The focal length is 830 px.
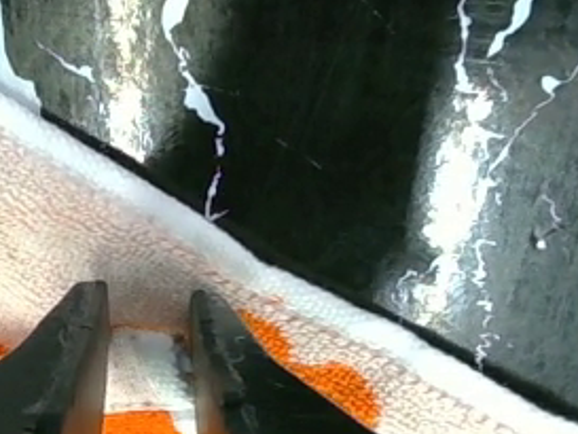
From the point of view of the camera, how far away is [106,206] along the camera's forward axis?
141 millimetres

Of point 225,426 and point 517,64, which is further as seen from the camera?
point 517,64

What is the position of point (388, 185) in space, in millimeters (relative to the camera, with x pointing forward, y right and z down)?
(140, 16, -5)

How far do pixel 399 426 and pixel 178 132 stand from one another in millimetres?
65

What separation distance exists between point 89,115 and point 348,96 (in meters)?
0.043

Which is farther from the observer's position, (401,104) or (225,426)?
(401,104)

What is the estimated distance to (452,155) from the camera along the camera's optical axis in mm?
137

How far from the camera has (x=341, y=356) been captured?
0.484 ft

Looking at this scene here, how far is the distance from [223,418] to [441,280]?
0.067 metres

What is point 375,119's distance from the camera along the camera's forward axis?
0.135 meters

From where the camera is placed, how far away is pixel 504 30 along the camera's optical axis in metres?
0.128

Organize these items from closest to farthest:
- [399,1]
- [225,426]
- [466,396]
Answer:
[225,426]
[399,1]
[466,396]

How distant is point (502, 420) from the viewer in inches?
5.94

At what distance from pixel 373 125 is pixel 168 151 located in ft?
0.113

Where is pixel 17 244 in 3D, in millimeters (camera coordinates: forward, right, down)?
(145, -49, 5)

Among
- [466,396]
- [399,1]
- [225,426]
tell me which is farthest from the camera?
[466,396]

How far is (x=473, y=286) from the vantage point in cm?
14.7

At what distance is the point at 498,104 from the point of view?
0.133 m

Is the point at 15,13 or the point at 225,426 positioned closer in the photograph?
the point at 225,426

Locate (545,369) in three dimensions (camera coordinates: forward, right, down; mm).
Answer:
(153, 44, 27)

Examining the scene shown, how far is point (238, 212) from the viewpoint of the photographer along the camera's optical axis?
0.144 meters

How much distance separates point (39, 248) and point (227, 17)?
0.176ft

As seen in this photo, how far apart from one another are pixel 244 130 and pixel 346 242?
2.6cm
